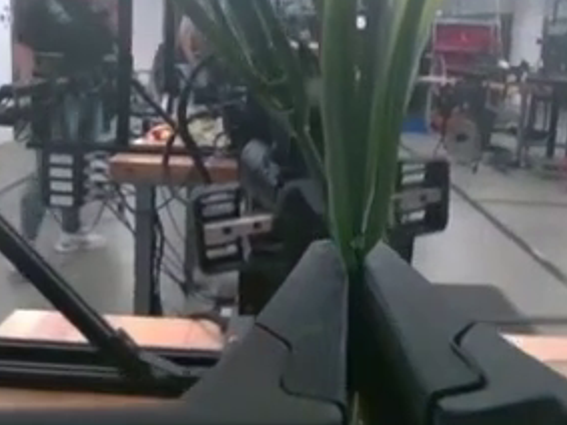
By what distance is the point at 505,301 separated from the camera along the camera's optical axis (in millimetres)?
3084

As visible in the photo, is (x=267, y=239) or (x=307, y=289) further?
(x=267, y=239)

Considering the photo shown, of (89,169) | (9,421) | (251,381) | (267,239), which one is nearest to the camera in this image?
(9,421)

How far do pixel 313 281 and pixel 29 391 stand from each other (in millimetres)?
651

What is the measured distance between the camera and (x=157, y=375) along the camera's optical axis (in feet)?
2.174

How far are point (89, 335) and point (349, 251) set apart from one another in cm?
60.0

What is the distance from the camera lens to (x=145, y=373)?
0.664 metres

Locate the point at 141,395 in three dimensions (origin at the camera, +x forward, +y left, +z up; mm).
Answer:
(664, 143, -183)

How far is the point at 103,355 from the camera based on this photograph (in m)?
0.697

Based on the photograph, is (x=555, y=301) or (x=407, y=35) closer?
(x=407, y=35)

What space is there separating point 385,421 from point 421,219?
403mm

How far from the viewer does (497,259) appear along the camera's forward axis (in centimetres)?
362.5

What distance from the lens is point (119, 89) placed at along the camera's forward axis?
82.78 inches

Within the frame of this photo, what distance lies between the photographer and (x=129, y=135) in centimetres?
206.4

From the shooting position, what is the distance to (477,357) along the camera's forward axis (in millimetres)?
68

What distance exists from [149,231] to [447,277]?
1.859 meters

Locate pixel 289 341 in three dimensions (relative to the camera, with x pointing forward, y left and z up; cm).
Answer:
(7.1, -0.1, -1.4)

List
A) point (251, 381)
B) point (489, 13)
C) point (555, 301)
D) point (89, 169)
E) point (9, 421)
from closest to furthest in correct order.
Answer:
point (9, 421), point (251, 381), point (89, 169), point (555, 301), point (489, 13)

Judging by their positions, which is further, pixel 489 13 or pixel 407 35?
pixel 489 13

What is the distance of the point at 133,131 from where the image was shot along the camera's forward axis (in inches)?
82.36

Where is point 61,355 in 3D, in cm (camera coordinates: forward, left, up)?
(69.6, 23.5, -15.0)

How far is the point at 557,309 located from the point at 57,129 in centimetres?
234.9
